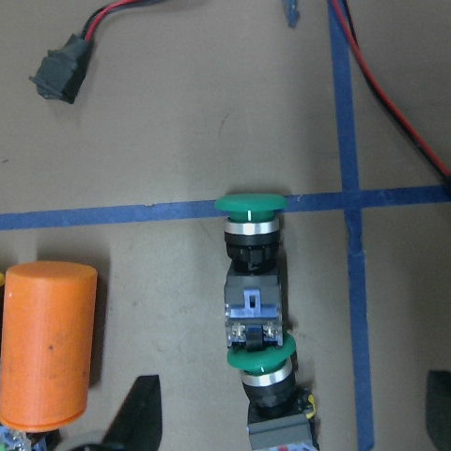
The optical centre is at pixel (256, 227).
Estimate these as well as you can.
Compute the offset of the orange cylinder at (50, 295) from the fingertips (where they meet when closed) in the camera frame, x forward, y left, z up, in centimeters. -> (6.0, 11.6, 2.3)
